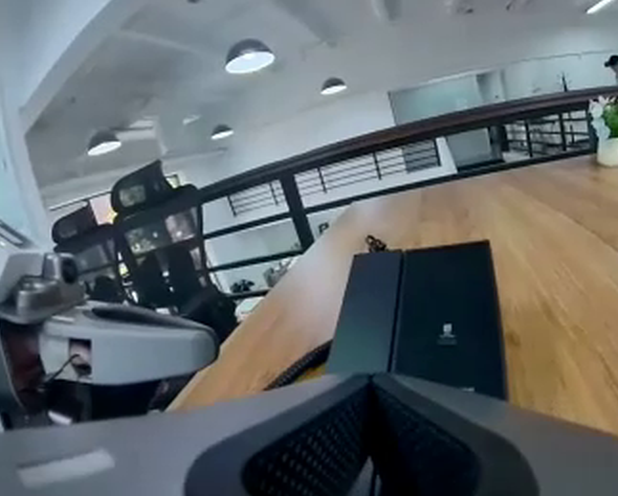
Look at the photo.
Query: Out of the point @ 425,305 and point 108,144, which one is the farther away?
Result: Point 108,144
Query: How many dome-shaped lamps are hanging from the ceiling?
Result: Four lamps
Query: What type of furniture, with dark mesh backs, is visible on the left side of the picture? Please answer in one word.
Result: Chairs
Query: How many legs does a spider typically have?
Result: A spider typically has eight legs.
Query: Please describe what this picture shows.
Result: The picture shows a tilted view of a bright office, with dark rectangular objects on a wooden surface, a black railing, mesh-backed chairs and hanging lamps.
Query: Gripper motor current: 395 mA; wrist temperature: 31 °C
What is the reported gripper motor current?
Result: 395 mA
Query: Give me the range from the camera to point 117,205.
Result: 130.4 cm
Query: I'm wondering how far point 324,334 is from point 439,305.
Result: 18.4 cm
